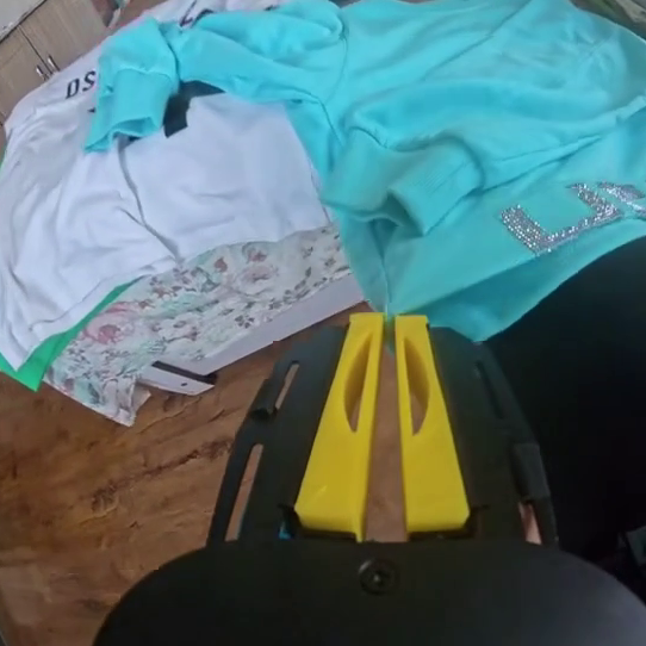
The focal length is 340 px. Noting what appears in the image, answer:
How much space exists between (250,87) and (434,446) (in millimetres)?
374

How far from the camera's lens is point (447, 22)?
15.93 inches

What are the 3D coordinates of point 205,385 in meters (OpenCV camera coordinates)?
(-0.381, 0.198, 1.054)

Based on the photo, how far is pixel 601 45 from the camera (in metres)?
0.308

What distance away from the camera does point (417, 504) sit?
0.202 ft

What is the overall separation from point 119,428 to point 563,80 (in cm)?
157.1

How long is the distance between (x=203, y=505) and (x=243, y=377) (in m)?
0.445

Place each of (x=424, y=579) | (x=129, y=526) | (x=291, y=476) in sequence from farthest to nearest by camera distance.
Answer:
(x=129, y=526), (x=291, y=476), (x=424, y=579)

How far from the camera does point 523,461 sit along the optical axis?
63 millimetres

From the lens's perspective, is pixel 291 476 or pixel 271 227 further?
pixel 271 227

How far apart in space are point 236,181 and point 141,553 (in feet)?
4.286

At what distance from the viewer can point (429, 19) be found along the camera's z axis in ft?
1.362

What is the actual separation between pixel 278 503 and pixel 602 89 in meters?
0.562

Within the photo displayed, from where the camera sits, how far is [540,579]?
0.039 m

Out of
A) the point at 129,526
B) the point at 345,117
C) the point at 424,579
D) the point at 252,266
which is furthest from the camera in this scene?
the point at 129,526

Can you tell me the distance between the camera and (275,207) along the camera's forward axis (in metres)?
0.382

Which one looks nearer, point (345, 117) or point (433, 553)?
point (433, 553)

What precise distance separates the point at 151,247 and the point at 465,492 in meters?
0.439

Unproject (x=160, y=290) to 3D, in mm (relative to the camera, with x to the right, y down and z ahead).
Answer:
(-258, -49, 505)

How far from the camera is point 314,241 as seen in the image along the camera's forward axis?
1.771ft

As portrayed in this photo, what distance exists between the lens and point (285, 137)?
1.071 ft

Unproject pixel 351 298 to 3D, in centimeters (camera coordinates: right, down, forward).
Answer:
(7.5, -6.7, 91.4)
